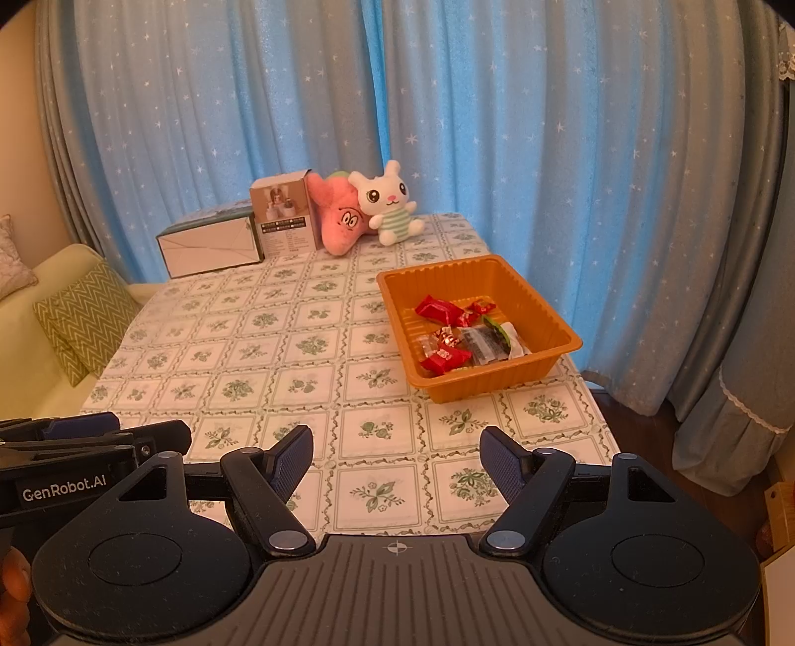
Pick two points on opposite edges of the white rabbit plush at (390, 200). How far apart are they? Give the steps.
Real size ≈ 11.3 cm
Endpoints: (362, 212), (408, 193)
Size in pixels = sqrt((408 - 362)^2 + (212 - 193)^2) = 50 px
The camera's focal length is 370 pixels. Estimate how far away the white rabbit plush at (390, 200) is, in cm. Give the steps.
Distance from the camera = focal length * real size / size in pixels = 370 * 11.3 / 50 = 83.6 cm
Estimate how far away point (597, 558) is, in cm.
4.8
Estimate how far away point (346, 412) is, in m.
0.456
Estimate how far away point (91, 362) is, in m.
1.076
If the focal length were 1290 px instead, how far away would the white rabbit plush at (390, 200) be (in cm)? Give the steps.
Distance from the camera = focal length * real size / size in pixels = 1290 * 11.3 / 50 = 291.5 cm
